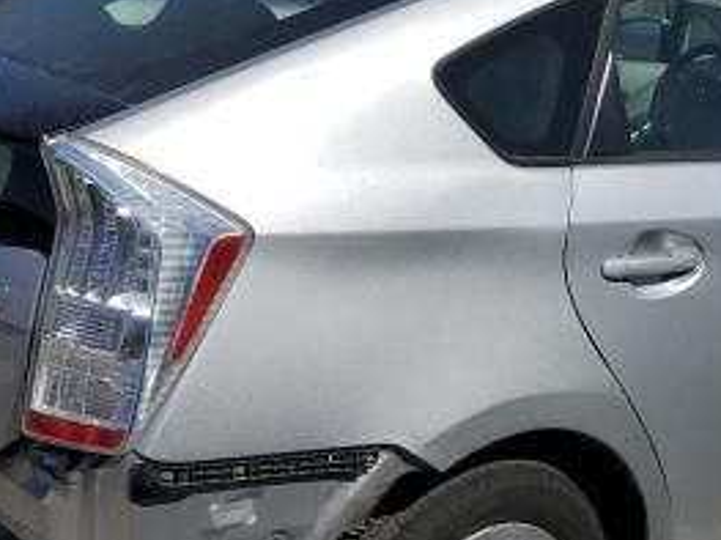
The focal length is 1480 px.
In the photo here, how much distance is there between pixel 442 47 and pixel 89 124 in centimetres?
63

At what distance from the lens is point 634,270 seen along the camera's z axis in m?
2.72

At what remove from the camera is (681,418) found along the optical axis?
285 centimetres

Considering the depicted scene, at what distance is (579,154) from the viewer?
2.72 meters

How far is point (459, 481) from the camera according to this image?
257 cm

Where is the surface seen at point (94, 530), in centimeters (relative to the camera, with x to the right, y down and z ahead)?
(-41, 41, 234)

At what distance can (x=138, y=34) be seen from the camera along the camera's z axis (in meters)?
2.93

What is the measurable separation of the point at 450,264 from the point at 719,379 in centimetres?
71

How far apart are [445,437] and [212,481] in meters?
0.41

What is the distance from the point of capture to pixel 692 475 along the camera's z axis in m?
2.93

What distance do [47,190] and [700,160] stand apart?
1248 millimetres

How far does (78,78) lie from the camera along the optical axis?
2760 mm

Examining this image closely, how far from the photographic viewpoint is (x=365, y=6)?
2763 millimetres

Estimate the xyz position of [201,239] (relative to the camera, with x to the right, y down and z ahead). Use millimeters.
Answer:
(-240, -45, 2292)

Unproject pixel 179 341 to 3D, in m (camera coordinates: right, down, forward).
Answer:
(-0.27, 0.11, 2.29)

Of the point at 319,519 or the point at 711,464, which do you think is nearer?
the point at 319,519

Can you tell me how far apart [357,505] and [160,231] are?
1.84 feet

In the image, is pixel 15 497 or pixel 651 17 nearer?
pixel 15 497

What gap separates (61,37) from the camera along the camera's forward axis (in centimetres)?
303

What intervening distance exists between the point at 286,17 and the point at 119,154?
587 mm

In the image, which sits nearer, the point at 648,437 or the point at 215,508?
the point at 215,508
